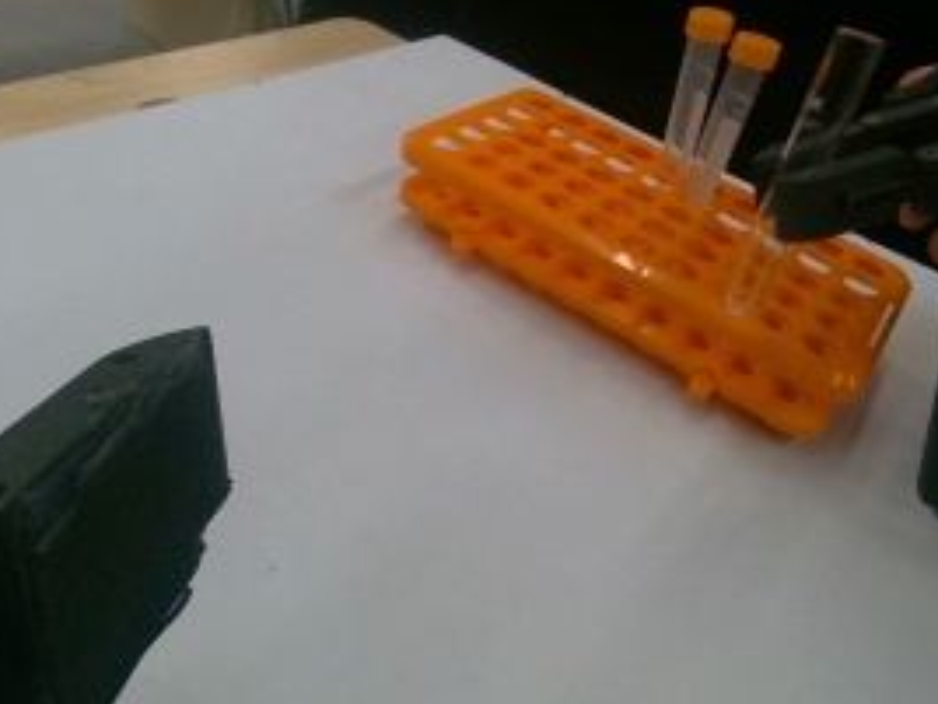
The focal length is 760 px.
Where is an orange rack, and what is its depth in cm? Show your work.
Location: (547, 194)
Edge pixels: (406, 137), (874, 368)
Size in the image = √((874 − 406)² + (368 − 137)²) = 522 px
Real size ≈ 24.2 cm
Distance = focal length × real size ÷ size in the image = 760 × 24.2 ÷ 522 = 35.2 cm
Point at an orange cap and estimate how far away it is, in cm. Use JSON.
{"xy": [712, 22], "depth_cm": 35.7}
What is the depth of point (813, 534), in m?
0.303
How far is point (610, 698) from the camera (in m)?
0.236
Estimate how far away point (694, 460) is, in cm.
32.1
